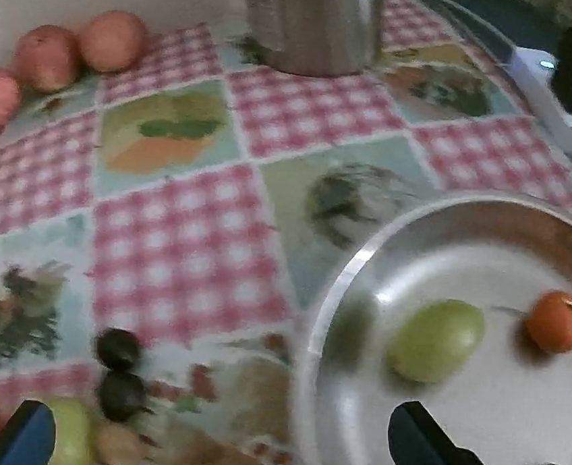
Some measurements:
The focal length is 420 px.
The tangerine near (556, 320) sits 190 mm from the camera.
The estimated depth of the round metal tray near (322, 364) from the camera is 191 mm.
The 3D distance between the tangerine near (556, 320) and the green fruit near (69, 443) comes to 267 mm.
